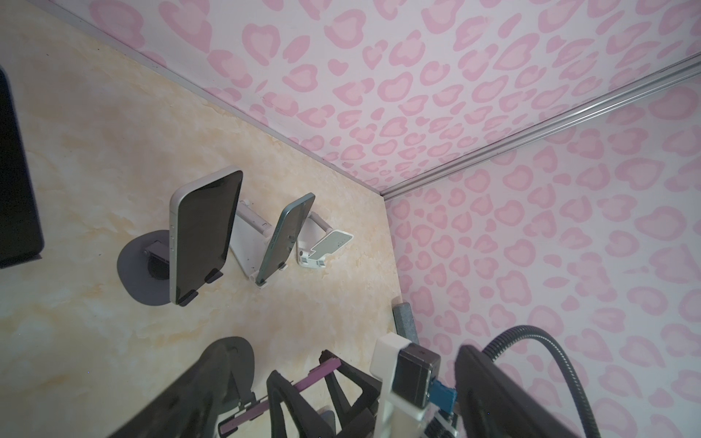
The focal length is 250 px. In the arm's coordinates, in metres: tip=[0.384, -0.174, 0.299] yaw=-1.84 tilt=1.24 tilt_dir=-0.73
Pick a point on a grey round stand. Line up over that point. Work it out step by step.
Grey round stand: at (149, 289)
Where the gripper would land: (114, 369)
Offset right in the picture ≈ 0.004 m
Offset up in the picture ≈ 0.077 m
Picture right, in the arm's axes = (cos(yaw), sin(yaw)) = (cos(-1.84), sin(-1.84)) = (-0.266, -0.964)
Picture up, in the arm's axes = (-sin(yaw), cos(yaw)) = (0.964, -0.266)
Move = offset right × picture right + offset up × picture up = 0.004 × (-0.266, -0.964) + 0.077 × (0.964, -0.266) = (0.073, -0.024) m
Target = tip + move = (0.384, -0.174) + (0.073, -0.024) = (0.457, -0.198) m
Length of the move = √(0.073² + (-0.024)²) = 0.077 m
Lined up to begin with (within 0.02 m)? 0.077 ≥ 0.02, so no
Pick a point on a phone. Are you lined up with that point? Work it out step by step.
Phone: at (293, 216)
Where the gripper would land: (114, 369)
Offset right in the picture ≈ 0.094 m
Offset up in the picture ≈ 0.165 m
Picture right, in the arm's axes = (cos(yaw), sin(yaw)) = (cos(-1.84), sin(-1.84)) = (-0.266, -0.964)
Picture up, in the arm's axes = (-sin(yaw), cos(yaw)) = (0.964, -0.266)
Move = offset right × picture right + offset up × picture up = 0.094 × (-0.266, -0.964) + 0.165 × (0.964, -0.266) = (0.134, -0.135) m
Target = tip + move = (0.384, -0.174) + (0.134, -0.135) = (0.518, -0.309) m
Length of the move = √(0.134² + (-0.135)²) = 0.190 m
Lined up (within 0.02 m)? 0.190 ≥ 0.02, so no
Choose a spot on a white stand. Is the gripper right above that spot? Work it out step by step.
White stand: at (320, 242)
Where the gripper would land: (114, 369)
Offset right in the picture ≈ 0.216 m
Offset up in the picture ≈ 0.195 m
Picture right, in the arm's axes = (cos(yaw), sin(yaw)) = (cos(-1.84), sin(-1.84)) = (-0.266, -0.964)
Picture up, in the arm's axes = (-sin(yaw), cos(yaw)) = (0.964, -0.266)
Move = offset right × picture right + offset up × picture up = 0.216 × (-0.266, -0.964) + 0.195 × (0.964, -0.266) = (0.131, -0.260) m
Target = tip + move = (0.384, -0.174) + (0.131, -0.260) = (0.515, -0.434) m
Length of the move = √(0.131² + (-0.260)²) = 0.291 m
Lined up (within 0.02 m)? 0.291 ≥ 0.02, so no
